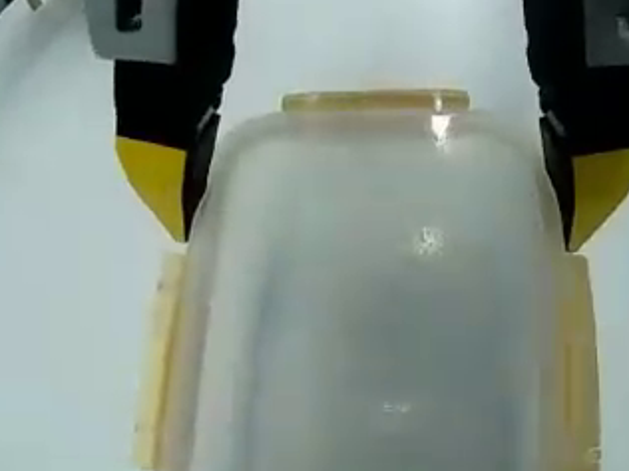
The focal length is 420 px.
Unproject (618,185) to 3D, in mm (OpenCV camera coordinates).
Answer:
(71, -16, 82)

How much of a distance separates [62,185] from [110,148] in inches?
1.74

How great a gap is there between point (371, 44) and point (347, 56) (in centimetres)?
2.0

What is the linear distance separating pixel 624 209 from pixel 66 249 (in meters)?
0.315

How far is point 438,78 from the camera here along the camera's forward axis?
23.2 centimetres

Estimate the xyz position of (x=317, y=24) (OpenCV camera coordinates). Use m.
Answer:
(-0.002, -0.156, 0.282)

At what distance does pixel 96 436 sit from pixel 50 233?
141 mm

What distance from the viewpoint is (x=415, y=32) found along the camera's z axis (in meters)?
0.260

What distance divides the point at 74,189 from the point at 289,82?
0.158 metres

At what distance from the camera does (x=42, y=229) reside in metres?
0.247

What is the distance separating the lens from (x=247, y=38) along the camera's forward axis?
11.45 inches

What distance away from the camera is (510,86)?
0.729 feet

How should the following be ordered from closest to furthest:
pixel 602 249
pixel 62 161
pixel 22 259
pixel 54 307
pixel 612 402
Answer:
pixel 612 402 → pixel 602 249 → pixel 54 307 → pixel 22 259 → pixel 62 161

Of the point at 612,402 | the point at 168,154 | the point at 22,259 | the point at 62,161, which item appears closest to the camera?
the point at 168,154

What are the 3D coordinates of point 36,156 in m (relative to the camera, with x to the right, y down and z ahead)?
(-0.231, -0.078, 0.294)

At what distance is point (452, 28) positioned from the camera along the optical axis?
0.257 m

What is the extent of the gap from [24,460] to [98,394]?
0.073 meters

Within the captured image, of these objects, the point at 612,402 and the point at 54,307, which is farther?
the point at 54,307

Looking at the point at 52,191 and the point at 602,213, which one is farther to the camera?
the point at 52,191

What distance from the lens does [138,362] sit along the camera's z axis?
0.184 metres

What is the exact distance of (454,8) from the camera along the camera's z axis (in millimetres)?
270

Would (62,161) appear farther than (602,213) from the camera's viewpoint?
Yes

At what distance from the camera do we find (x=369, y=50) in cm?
25.6
